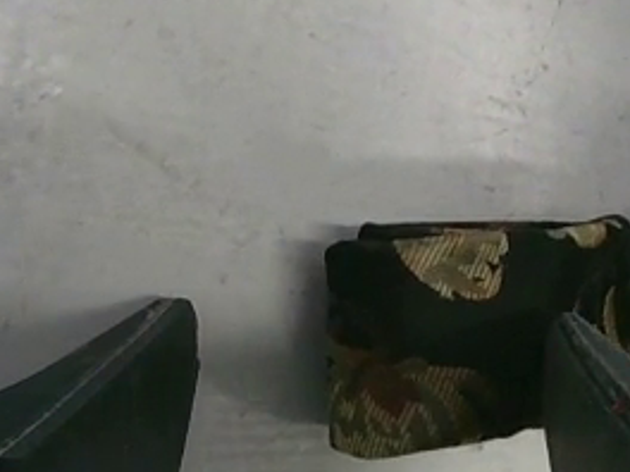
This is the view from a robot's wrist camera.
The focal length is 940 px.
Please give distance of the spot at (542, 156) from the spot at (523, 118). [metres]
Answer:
0.010 m
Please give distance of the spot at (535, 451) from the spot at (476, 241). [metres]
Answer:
0.081 m
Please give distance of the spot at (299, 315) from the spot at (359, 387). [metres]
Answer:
0.023 m
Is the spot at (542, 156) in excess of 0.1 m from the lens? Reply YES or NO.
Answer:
YES
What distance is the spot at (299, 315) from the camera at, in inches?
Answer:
6.7 in
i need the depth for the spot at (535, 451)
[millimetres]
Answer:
210 mm
